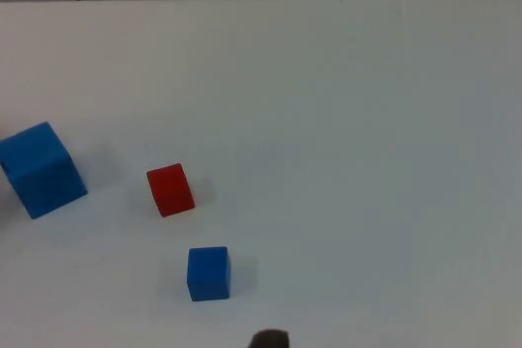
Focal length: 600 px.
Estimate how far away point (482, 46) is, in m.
0.646
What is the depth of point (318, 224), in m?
0.494
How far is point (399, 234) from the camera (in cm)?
48.6
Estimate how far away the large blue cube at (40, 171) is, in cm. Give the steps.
Physical size ~ 6.9 cm
Opposite edges: (20, 131), (58, 207)
Apparent size = sqrt((58 - 20)**2 + (207 - 131)**2) = 85 px
Distance = focal length * physical size / apparent size = 600 * 6.9 / 85 = 48.7 cm
